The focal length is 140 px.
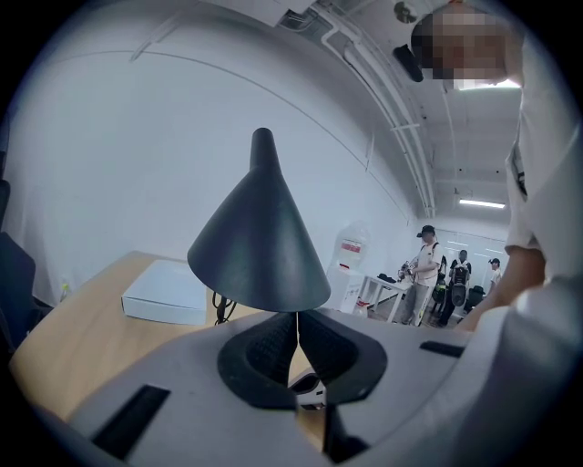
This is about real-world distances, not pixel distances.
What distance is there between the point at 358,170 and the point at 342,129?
503 mm

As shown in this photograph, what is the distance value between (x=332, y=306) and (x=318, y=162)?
1410 mm

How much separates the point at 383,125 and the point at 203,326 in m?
3.23

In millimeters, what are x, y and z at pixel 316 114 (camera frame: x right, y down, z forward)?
(233, -1165, 1074)

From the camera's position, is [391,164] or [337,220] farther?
[391,164]

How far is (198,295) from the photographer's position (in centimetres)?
36.9

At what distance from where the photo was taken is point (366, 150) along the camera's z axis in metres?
1.54

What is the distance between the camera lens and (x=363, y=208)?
161.9 centimetres

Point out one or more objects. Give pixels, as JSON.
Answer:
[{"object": "flat white box", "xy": [167, 292]}, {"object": "cone", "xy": [260, 245]}]

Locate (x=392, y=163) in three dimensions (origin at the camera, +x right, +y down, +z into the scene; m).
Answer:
(1.797, -1.278, 2.001)

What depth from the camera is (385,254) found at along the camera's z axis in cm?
224.0

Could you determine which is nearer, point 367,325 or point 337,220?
point 367,325

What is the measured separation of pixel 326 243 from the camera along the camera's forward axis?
53.59 inches

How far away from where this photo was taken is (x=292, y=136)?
99.2cm

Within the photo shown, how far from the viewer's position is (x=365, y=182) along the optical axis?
159.4cm

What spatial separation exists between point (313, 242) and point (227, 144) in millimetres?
1050

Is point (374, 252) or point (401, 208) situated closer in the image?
point (374, 252)

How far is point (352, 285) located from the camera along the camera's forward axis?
1.25m
